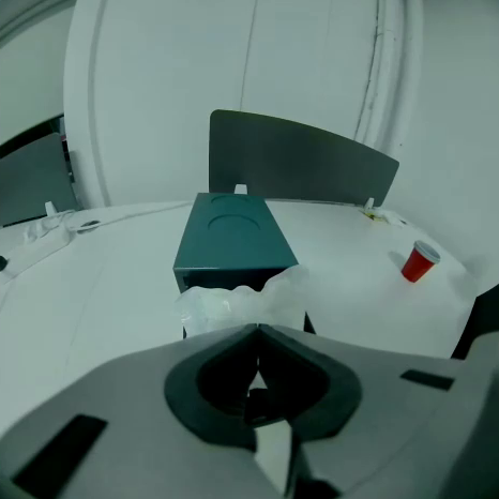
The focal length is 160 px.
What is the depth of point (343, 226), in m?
0.473
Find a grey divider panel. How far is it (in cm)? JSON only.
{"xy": [300, 160], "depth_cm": 46.0}
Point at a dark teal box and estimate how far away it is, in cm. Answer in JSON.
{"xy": [233, 241], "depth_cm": 22.1}
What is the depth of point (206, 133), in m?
0.429
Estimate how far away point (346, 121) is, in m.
0.517
